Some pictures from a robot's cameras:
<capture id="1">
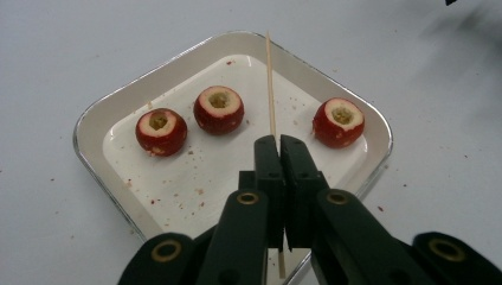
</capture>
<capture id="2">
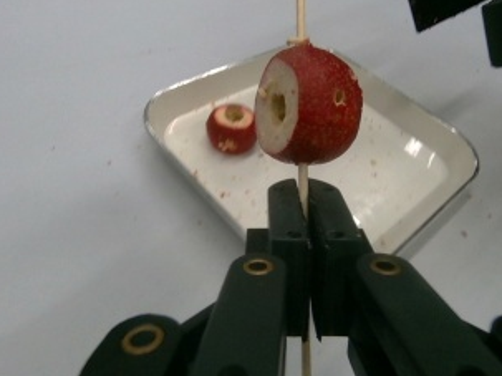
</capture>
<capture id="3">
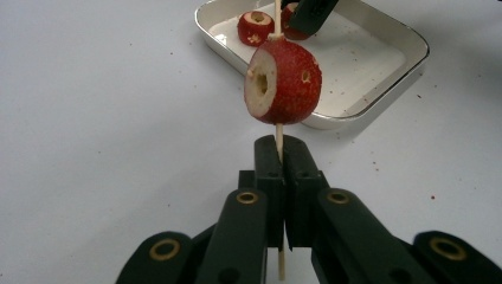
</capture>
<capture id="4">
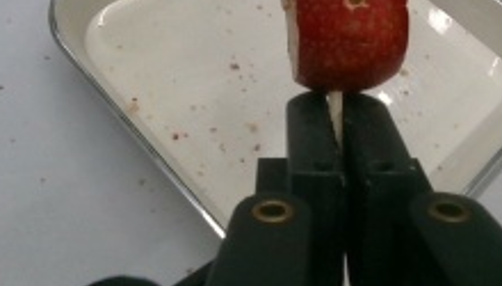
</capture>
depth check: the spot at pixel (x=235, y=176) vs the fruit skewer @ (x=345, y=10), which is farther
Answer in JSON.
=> {"result": "spot at pixel (x=235, y=176)"}
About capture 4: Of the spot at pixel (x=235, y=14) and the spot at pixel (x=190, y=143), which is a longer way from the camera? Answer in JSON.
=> {"result": "spot at pixel (x=235, y=14)"}
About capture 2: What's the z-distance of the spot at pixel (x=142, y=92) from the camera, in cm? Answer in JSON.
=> {"result_cm": 23.5}
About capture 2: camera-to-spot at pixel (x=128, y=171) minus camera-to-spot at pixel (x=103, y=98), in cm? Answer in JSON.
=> {"result_cm": -3.5}
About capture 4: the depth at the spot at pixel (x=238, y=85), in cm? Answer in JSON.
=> {"result_cm": 18.2}
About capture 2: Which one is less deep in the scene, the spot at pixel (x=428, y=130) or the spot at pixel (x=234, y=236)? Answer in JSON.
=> {"result": "spot at pixel (x=234, y=236)"}
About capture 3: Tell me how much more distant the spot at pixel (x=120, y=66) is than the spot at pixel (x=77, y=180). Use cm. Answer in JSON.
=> {"result_cm": 5.0}
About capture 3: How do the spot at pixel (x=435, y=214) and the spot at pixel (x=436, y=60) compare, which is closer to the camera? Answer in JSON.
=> {"result": "spot at pixel (x=435, y=214)"}
